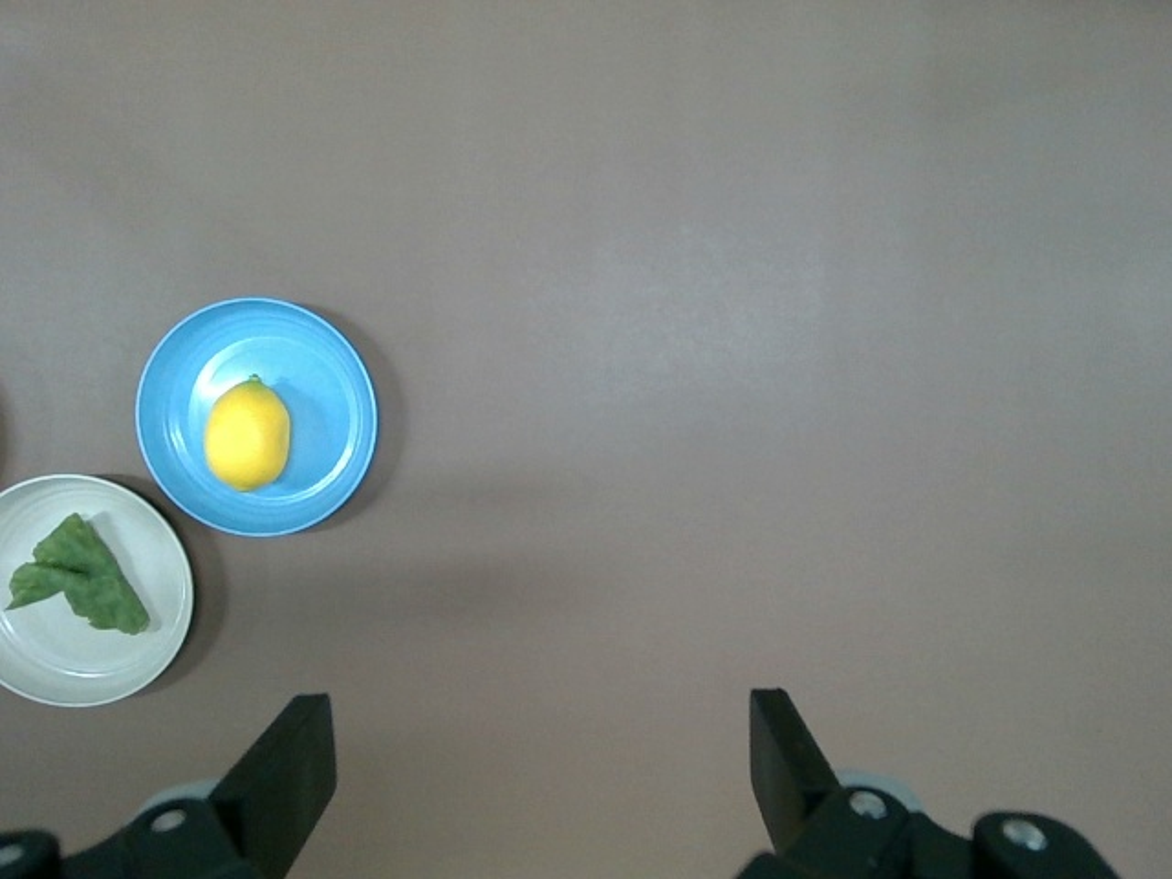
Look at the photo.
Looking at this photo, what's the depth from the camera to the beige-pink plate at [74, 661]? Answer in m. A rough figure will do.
Approximately 0.61 meters.
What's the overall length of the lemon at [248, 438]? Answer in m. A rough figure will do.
It's about 0.09 meters long.
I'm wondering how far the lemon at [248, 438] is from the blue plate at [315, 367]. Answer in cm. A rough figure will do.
Roughly 9 centimeters.
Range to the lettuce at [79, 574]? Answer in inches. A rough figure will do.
The camera is 24 inches from the lettuce at [79, 574].
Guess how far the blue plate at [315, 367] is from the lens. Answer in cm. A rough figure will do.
The blue plate at [315, 367] sits about 60 centimeters away.
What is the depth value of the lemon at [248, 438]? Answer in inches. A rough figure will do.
Looks like 21 inches.
